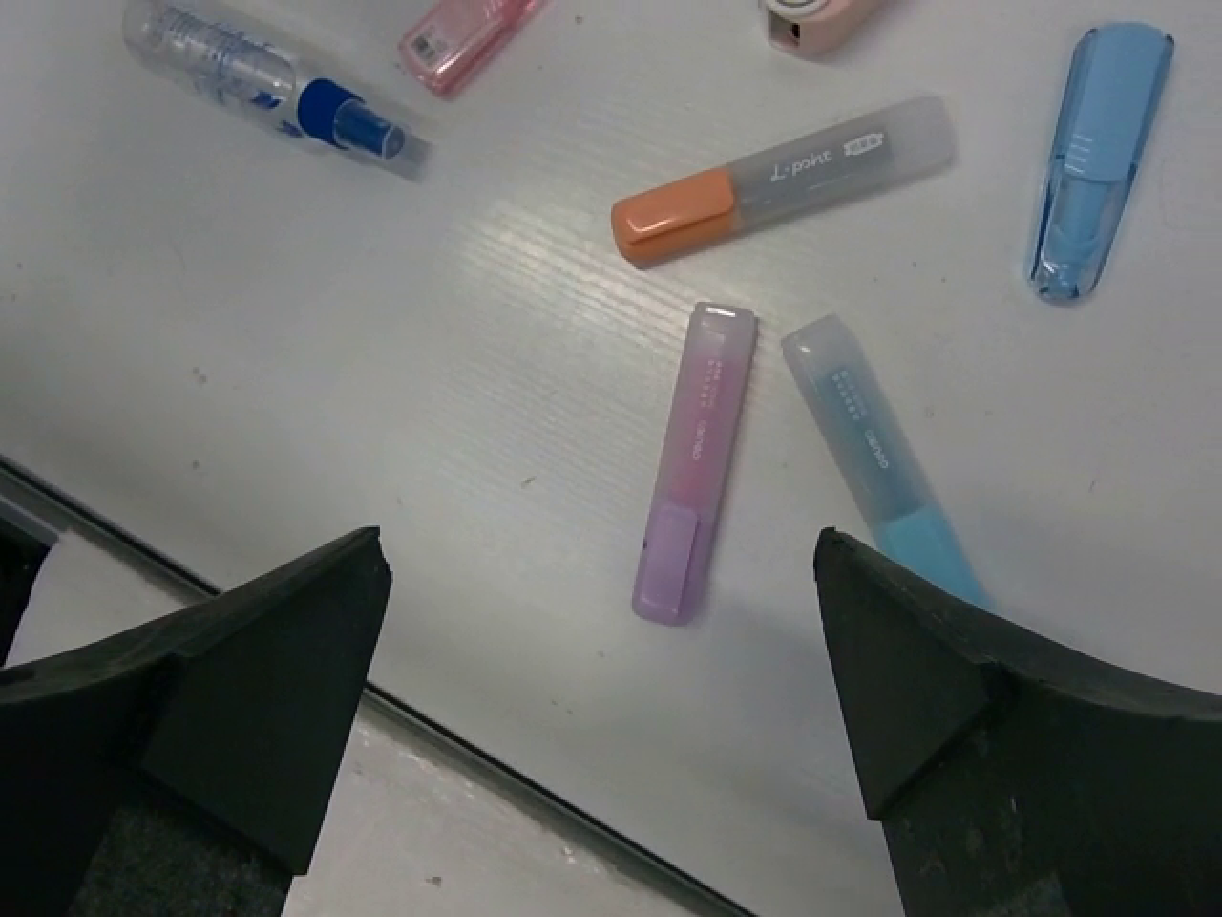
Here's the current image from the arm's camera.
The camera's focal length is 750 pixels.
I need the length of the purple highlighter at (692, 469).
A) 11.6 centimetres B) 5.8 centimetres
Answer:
A
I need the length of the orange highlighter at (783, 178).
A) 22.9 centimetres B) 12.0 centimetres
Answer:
B
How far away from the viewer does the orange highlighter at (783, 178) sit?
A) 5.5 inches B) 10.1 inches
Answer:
B
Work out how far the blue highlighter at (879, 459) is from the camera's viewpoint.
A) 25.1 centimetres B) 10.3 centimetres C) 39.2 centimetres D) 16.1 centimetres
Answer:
A
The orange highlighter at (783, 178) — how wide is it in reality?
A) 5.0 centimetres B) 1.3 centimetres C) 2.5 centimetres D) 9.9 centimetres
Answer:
C
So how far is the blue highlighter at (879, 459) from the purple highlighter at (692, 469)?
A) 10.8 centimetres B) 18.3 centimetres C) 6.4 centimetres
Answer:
C
